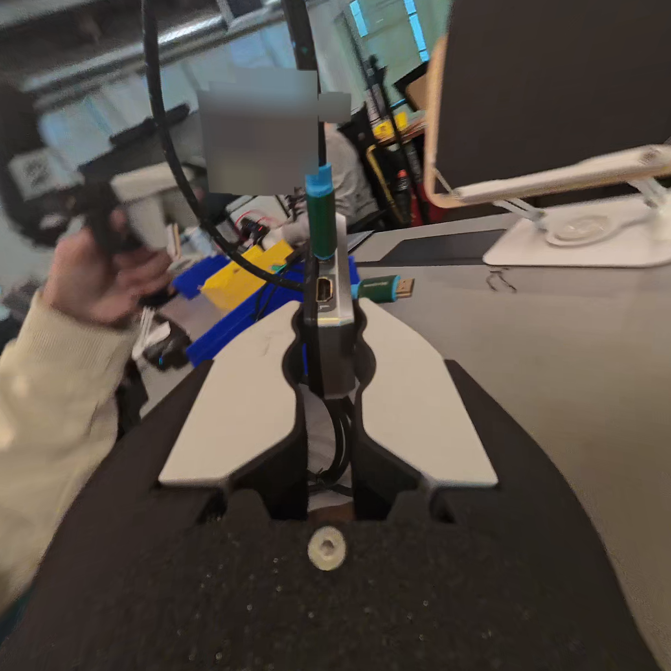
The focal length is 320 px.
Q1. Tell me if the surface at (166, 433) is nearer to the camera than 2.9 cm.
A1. no

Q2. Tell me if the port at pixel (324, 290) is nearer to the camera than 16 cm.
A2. yes

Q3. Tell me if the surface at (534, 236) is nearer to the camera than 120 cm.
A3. yes

